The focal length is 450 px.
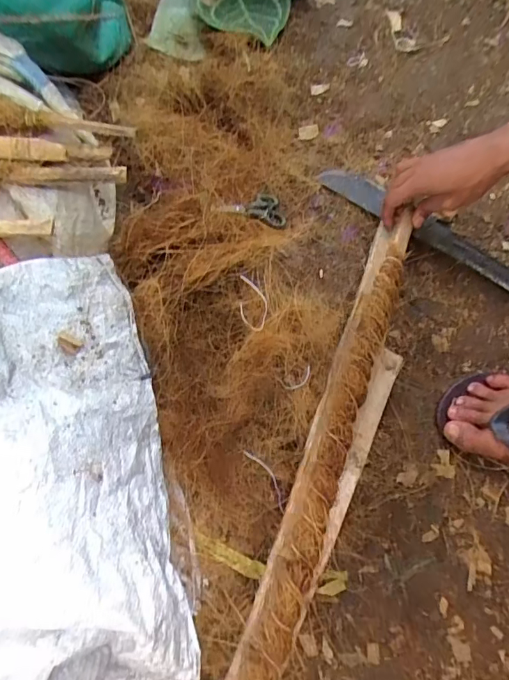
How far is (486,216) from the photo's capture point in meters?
0.674

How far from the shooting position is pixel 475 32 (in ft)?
2.685

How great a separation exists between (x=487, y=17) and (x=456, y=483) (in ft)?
2.749

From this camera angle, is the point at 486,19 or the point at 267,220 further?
the point at 486,19

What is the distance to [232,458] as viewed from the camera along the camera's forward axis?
1.822 ft

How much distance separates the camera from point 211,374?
1.818 feet

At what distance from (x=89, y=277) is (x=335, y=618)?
479 mm

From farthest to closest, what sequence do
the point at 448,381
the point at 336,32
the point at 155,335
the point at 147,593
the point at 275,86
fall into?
the point at 336,32 → the point at 275,86 → the point at 448,381 → the point at 155,335 → the point at 147,593

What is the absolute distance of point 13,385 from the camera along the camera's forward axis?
0.445 metres

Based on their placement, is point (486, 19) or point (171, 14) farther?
point (486, 19)

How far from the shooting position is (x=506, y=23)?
0.838 meters

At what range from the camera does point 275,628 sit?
1.361 ft

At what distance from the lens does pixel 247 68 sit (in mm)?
696

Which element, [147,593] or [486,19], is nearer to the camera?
[147,593]

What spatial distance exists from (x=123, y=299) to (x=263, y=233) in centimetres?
22.4

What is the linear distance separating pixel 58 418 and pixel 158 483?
11.7 centimetres

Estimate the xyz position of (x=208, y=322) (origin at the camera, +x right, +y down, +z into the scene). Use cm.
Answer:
(-5.7, -2.2, 56.1)

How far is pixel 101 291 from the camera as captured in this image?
1.626ft

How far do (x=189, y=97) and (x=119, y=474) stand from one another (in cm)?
55.2

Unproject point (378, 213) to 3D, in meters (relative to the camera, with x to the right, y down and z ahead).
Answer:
(0.186, -0.190, 0.685)

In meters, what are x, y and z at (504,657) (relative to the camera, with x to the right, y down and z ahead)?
(0.278, 0.352, 0.505)

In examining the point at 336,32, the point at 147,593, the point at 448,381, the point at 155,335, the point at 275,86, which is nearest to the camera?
the point at 147,593

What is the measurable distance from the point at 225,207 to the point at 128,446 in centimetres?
34.4
